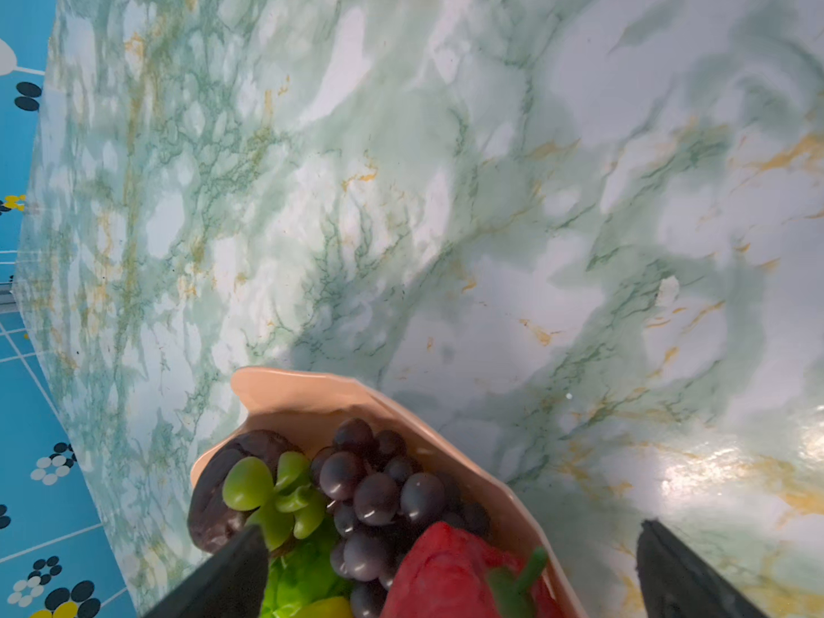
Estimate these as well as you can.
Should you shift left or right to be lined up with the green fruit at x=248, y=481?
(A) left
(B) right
A

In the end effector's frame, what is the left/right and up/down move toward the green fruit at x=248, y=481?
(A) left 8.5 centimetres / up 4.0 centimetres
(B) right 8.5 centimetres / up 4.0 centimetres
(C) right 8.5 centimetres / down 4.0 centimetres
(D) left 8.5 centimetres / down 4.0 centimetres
D

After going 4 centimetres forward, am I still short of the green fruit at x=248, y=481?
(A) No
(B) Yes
B

